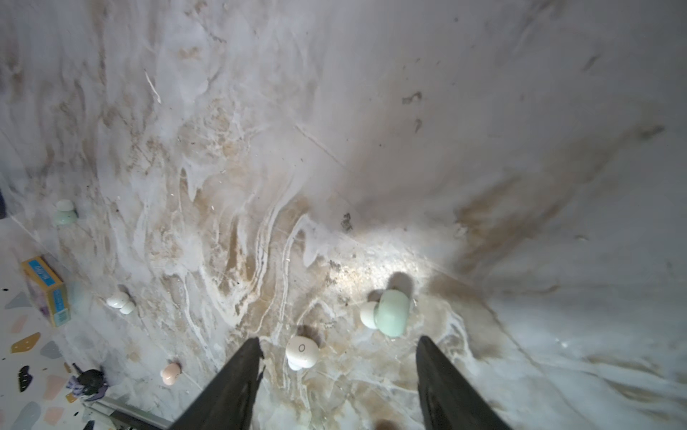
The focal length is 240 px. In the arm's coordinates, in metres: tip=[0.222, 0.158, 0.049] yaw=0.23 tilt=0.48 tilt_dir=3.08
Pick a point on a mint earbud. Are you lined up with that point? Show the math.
Mint earbud: at (391, 312)
Where the gripper would land: (368, 292)
Error right in the image: about 0.015 m
Error up in the image: about 0.001 m
Image right, in the arm's axes = (cos(yaw), sin(yaw)) = (cos(0.23), sin(0.23)) = (0.974, 0.228)
Image up, in the arm's axes = (-sin(yaw), cos(yaw)) = (-0.228, 0.974)
Move = error right * image right + error up * image up = 0.015 * (0.974, 0.228) + 0.001 * (-0.228, 0.974) = (0.014, 0.004) m
New position = tip + move = (0.222, 0.158) + (0.014, 0.004) = (0.236, 0.162) m
Distance to move = sqrt(0.014^2 + 0.004^2) = 0.015 m
Lined up (within 0.02 m)? 0.015 < 0.02, so yes
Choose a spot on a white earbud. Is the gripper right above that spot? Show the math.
White earbud: at (301, 351)
Where the gripper would land: (368, 292)
Error right in the image: about -0.037 m
Error up in the image: about -0.044 m
Image right, in the arm's axes = (cos(yaw), sin(yaw)) = (cos(0.23), sin(0.23)) = (0.974, 0.228)
Image up, in the arm's axes = (-sin(yaw), cos(yaw)) = (-0.228, 0.974)
Move = error right * image right + error up * image up = -0.037 * (0.974, 0.228) + (-0.044) * (-0.228, 0.974) = (-0.026, -0.051) m
New position = tip + move = (0.222, 0.158) + (-0.026, -0.051) = (0.196, 0.107) m
Distance to move = sqrt((-0.026)^2 + (-0.051)^2) = 0.057 m
Lined up (within 0.02 m)? 0.057 >= 0.02, so no
